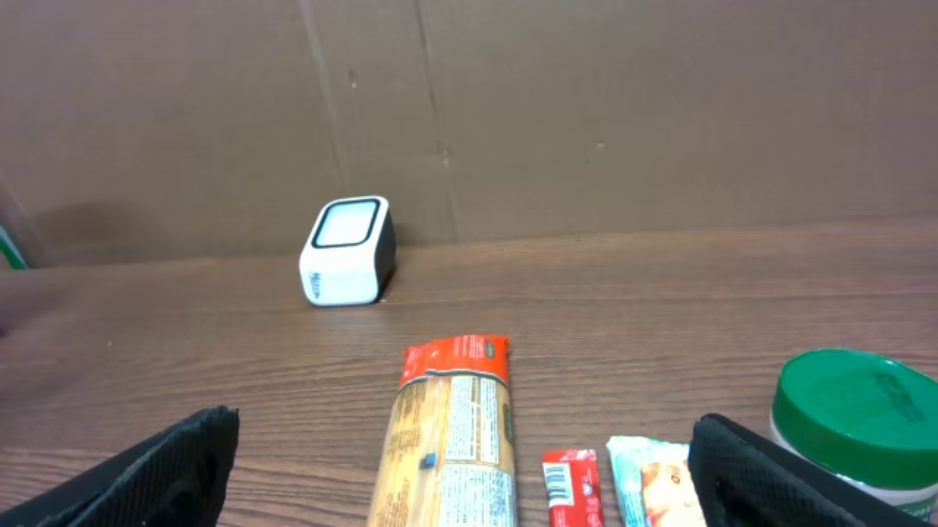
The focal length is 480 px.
Input: Measured only along the gripper's pointing direction, how far away from the fingertips is the white scanner at [349, 251] in mm?
Output: 404mm
Input: How far am I from the long pasta packet at [450, 438], measured at the fingertips in mm?
Output: 212mm
Input: Depth to the thin red bar at [573, 488], please. Report lengths in mm.
Output: 274mm
Input: Figure out the three-component gripper-frame offset to the teal-and-orange packet at [655, 480]. Report lengths in mm.
Output: Right: 93mm, down: 122mm, forward: 94mm
Input: Suppose you drive the end effector forward by 60mm. Would you still come up short of the green-lidded jar at [859, 417]?
Output: Yes
Input: Estimate the sideways and vertical offset of the thin red bar at [573, 488] from the gripper's line of sight. Report lengths in mm.
Output: Right: 63mm, down: 163mm
Input: left/right distance from the fingertips to the white scanner at [349, 251]
Report lengths in mm.
Output: Left: 128mm
